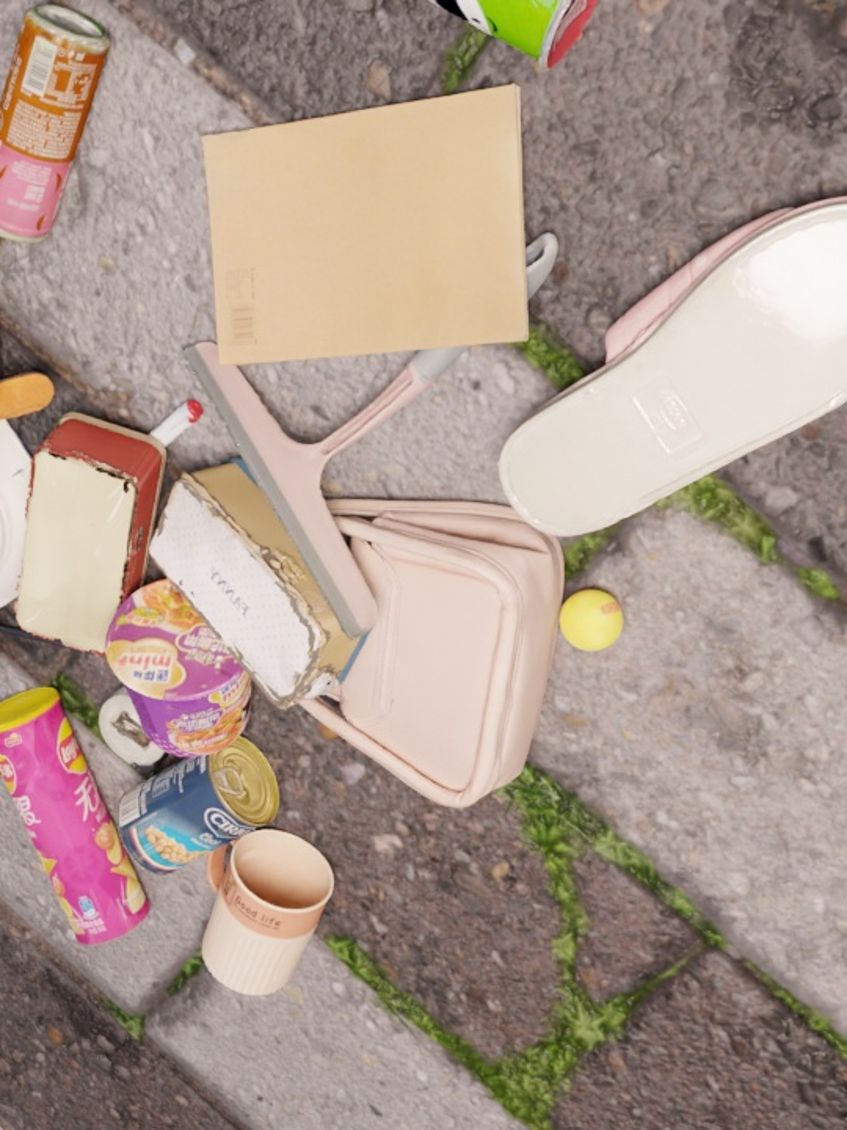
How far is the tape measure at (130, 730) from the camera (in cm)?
115.0
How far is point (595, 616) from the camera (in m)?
0.916
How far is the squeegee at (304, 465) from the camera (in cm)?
91.8
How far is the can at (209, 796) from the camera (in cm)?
112.5
